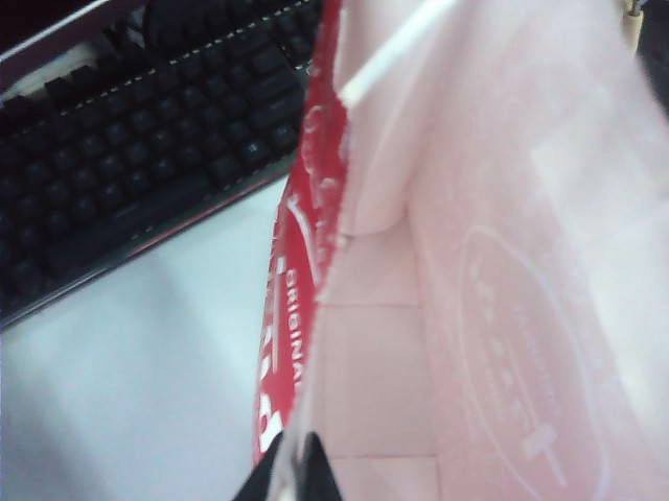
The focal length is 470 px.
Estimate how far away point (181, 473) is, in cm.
30.9
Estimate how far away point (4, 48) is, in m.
0.227
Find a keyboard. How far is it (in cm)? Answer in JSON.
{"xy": [140, 143], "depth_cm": 34.2}
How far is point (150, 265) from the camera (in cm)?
34.9
